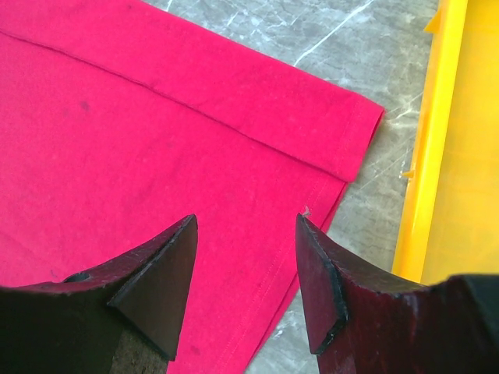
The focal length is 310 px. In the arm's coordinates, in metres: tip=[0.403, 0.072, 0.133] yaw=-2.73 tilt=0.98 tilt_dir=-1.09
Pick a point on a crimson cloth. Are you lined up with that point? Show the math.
Crimson cloth: pixel (143, 121)
Spot straight below the gripper: (266, 220)
Offset right in the picture ≈ -0.115 m
Offset up in the picture ≈ 0.092 m
Picture right, in the arm's axes = (cos(yaw), sin(yaw)) = (cos(-2.73), sin(-2.73)) = (-0.916, -0.400)
Picture up, in the arm's axes = (-sin(yaw), cos(yaw)) = (0.400, -0.916)
Move = offset right × picture right + offset up × picture up = -0.115 × (-0.916, -0.400) + 0.092 × (0.400, -0.916) = (0.142, -0.038) m
Target = tip + move = (0.403, 0.072) + (0.142, -0.038) = (0.545, 0.034) m
Length of the move = √(0.142² + (-0.038)²) = 0.147 m
Lined up (within 0.02 m)? 0.147 ≥ 0.02, so no
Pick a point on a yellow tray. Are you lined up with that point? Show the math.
Yellow tray: pixel (449, 225)
Spot straight below the gripper: (266, 220)
Offset right in the picture ≈ 0.151 m
Offset up in the picture ≈ -0.005 m
Picture right, in the arm's axes = (cos(yaw), sin(yaw)) = (cos(-2.73), sin(-2.73)) = (-0.916, -0.400)
Picture up, in the arm's axes = (-sin(yaw), cos(yaw)) = (0.400, -0.916)
Move = offset right × picture right + offset up × picture up = 0.151 × (-0.916, -0.400) + (-0.005) × (0.400, -0.916) = (-0.140, -0.056) m
Target = tip + move = (0.403, 0.072) + (-0.140, -0.056) = (0.263, 0.016) m
Length of the move = √((-0.140)² + (-0.056)²) = 0.151 m
Lined up (within 0.02 m)? 0.151 ≥ 0.02, so no
